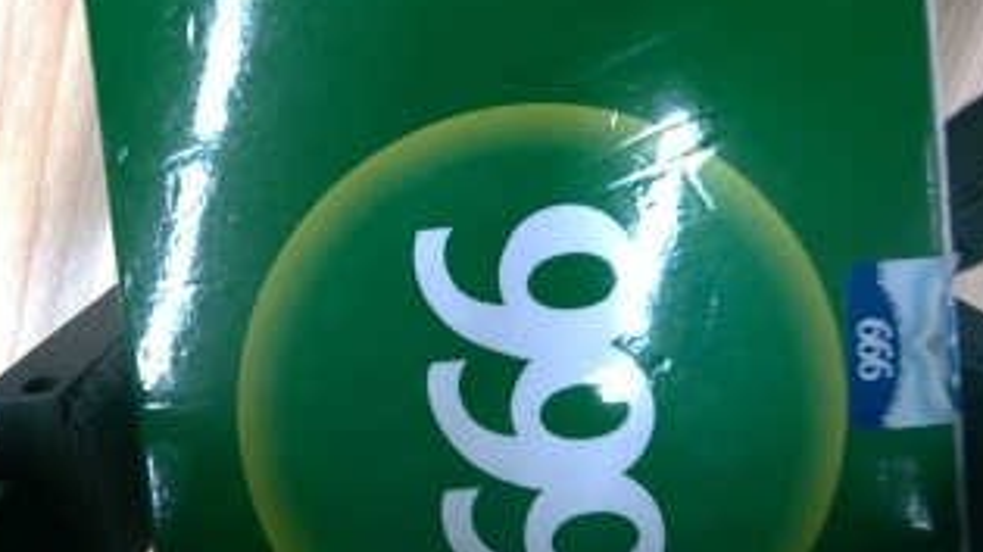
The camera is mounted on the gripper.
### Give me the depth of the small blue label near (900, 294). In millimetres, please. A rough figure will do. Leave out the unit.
56

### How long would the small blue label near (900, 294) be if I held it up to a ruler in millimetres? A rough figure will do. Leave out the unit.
14

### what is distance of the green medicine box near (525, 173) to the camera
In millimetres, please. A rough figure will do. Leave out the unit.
56

